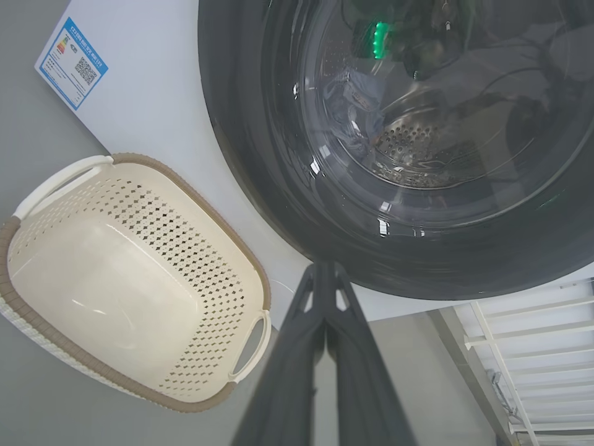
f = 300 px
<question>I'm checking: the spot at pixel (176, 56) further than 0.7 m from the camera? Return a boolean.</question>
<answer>false</answer>
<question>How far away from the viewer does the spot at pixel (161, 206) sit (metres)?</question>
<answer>About 0.430 m from the camera.</answer>
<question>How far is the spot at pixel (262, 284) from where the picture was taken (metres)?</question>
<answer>0.468 m or so.</answer>
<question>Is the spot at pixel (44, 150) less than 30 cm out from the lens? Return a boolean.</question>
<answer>false</answer>
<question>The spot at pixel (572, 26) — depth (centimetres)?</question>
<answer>20.9 cm or so.</answer>
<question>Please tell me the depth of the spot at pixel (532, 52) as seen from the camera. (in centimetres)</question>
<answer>The camera is 24.1 cm from the spot at pixel (532, 52).</answer>
